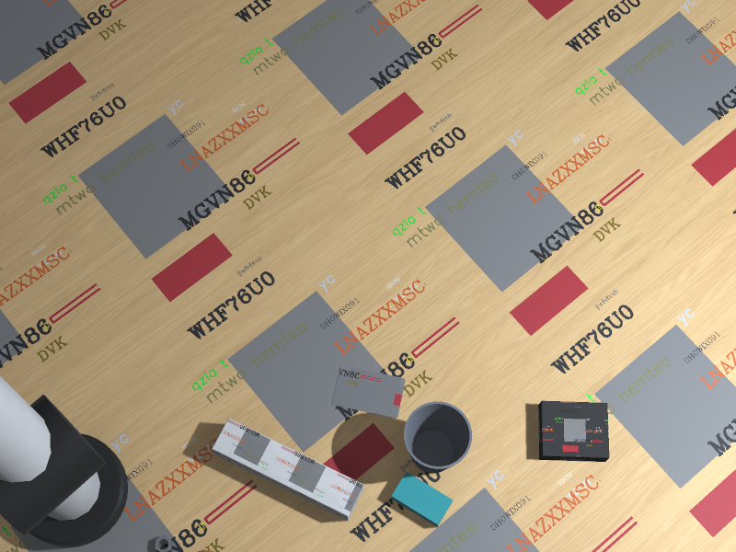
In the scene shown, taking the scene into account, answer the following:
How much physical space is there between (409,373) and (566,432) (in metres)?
0.21

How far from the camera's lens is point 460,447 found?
4.826 ft

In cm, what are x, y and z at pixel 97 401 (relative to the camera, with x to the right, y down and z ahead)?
(-34.9, 16.2, 153.5)

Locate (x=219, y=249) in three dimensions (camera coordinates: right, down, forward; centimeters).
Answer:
(-20.0, -3.5, 160.6)

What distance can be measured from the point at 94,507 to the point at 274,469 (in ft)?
0.73

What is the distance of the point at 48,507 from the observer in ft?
4.23

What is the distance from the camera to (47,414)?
4.214 feet

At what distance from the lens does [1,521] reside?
1.48 m

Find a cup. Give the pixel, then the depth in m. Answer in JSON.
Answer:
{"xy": [437, 436], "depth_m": 1.521}

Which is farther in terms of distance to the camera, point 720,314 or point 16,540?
point 720,314

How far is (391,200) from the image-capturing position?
1.63 metres

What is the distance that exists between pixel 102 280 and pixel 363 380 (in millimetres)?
375

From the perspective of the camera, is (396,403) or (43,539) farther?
(396,403)

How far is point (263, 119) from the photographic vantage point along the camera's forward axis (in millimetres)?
1672

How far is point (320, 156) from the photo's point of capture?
1.65m

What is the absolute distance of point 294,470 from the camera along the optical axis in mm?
1470

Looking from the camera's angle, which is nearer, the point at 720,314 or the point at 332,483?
the point at 332,483

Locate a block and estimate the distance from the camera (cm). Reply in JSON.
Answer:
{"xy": [421, 499], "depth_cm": 147.7}

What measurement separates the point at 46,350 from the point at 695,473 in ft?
2.79
